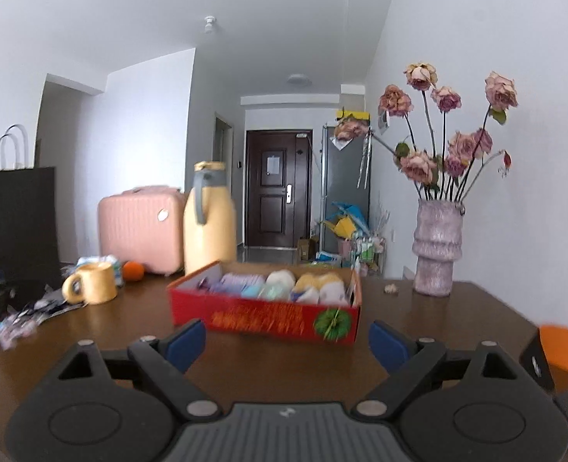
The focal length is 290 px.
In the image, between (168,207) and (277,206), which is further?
(277,206)

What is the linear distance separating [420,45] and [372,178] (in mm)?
1989

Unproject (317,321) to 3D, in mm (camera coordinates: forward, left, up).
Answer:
(420, -51, -137)

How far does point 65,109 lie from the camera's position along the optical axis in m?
2.995

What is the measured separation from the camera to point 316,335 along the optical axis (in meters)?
0.425

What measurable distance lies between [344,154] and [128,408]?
3.292m

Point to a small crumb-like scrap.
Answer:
(391, 288)

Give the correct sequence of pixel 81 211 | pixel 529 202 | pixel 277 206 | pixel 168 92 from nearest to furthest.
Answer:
pixel 529 202
pixel 168 92
pixel 81 211
pixel 277 206

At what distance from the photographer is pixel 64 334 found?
380 mm

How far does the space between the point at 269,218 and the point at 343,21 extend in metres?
3.528

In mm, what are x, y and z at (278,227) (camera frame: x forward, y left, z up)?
(5086, 102, 68)

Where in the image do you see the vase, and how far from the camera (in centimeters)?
[437,247], 62.6 centimeters

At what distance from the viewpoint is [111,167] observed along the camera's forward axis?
2991 mm

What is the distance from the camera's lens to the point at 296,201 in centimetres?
498.8

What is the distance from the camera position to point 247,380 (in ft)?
1.070

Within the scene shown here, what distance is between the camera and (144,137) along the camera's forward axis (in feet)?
9.489

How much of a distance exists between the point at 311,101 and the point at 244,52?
5.759ft

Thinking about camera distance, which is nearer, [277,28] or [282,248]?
[277,28]

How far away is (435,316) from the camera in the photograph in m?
0.516
